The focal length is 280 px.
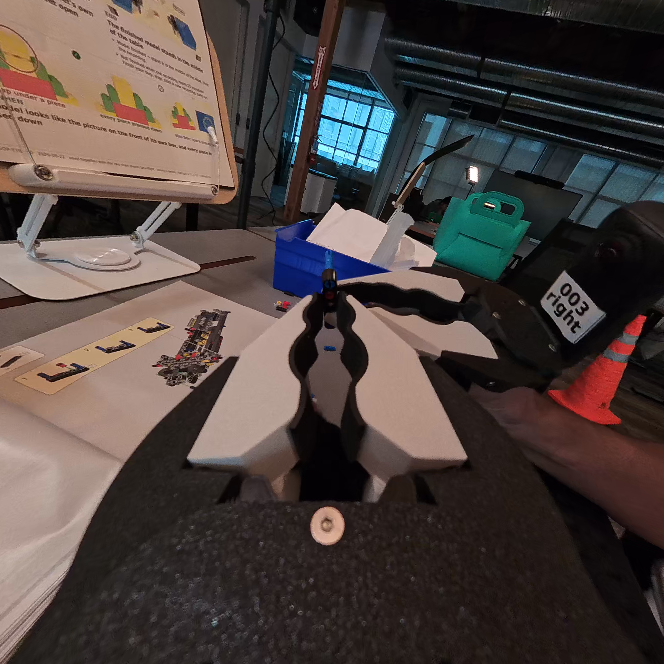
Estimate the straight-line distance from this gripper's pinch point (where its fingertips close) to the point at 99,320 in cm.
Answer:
29.1

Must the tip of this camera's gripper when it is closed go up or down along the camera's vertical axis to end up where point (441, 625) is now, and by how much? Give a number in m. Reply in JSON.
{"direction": "down", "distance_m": 0.056}

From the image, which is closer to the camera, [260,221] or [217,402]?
[217,402]

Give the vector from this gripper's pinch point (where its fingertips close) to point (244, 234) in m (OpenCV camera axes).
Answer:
(-0.232, -0.243, 0.587)

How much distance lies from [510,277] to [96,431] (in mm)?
1505

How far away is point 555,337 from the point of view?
0.190 meters

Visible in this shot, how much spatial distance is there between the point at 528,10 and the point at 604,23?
0.622 meters

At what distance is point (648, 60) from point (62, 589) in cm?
583.9

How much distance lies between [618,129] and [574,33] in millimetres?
1711

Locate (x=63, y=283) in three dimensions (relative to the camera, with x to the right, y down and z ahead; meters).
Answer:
(-0.323, -0.058, 0.336)

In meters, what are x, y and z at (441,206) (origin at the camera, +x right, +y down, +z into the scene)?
(1.736, -1.976, 4.404)

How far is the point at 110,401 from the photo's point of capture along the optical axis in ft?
0.733

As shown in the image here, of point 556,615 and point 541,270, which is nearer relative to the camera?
point 556,615

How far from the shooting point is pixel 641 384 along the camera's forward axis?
108.30 inches

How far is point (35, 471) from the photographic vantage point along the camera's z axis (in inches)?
6.35

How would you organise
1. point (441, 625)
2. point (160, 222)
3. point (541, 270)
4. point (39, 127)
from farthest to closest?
1. point (541, 270)
2. point (160, 222)
3. point (39, 127)
4. point (441, 625)

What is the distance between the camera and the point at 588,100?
3876 mm

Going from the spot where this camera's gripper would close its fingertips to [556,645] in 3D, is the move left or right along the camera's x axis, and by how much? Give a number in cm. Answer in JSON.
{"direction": "right", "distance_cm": 3.0}

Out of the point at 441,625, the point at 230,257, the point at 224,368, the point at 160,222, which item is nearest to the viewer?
the point at 441,625

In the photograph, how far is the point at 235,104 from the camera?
4199 millimetres

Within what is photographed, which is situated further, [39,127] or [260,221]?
[260,221]

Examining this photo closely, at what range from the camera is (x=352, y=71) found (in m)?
4.763

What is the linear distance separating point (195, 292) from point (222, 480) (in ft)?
1.317

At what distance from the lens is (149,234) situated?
45.7 centimetres

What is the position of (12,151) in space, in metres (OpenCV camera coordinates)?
(-0.269, -0.152, 0.235)

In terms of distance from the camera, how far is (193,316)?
0.358m

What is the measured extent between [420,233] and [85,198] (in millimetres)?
2963
